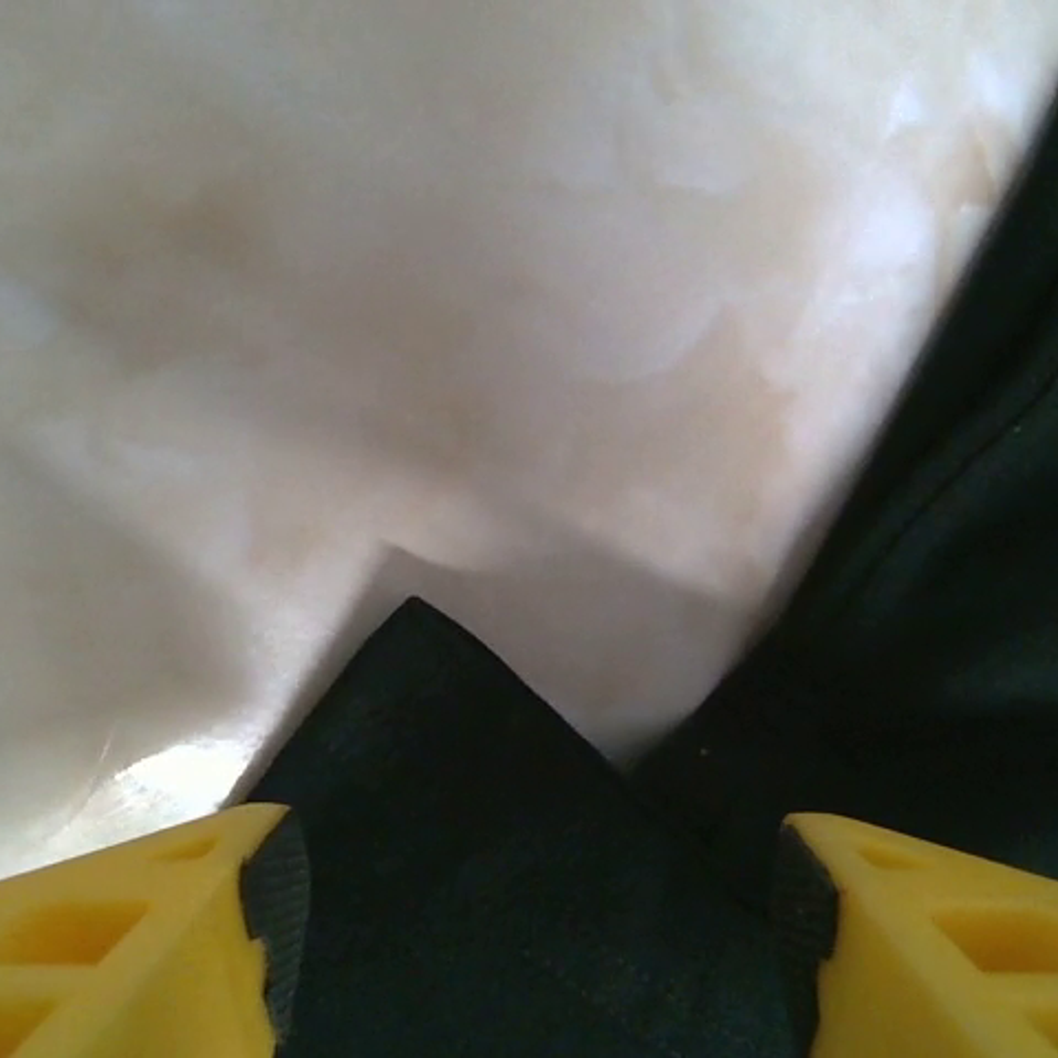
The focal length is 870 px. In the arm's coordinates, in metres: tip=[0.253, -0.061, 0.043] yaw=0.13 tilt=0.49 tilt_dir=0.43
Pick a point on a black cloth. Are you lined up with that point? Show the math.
Black cloth: at (1003, 671)
Spot straight below the gripper: (458, 750)
Offset right in the image ≈ 0.082 m
Offset up in the image ≈ 0.001 m
Image right, in the arm's axes = (cos(yaw), sin(yaw)) = (cos(0.13), sin(0.13)) = (0.992, 0.130)
Image up, in the arm's axes = (-sin(yaw), cos(yaw)) = (-0.130, 0.992)
Move = offset right × image right + offset up × image up = 0.082 × (0.992, 0.130) + 0.001 × (-0.130, 0.992) = (0.081, 0.012) m
New position = tip + move = (0.253, -0.061) + (0.081, 0.012) = (0.334, -0.049) m
Length of the move = √(0.081² + 0.012²) = 0.082 m
Lined up (within 0.02 m)? 0.082 ≥ 0.02, so no
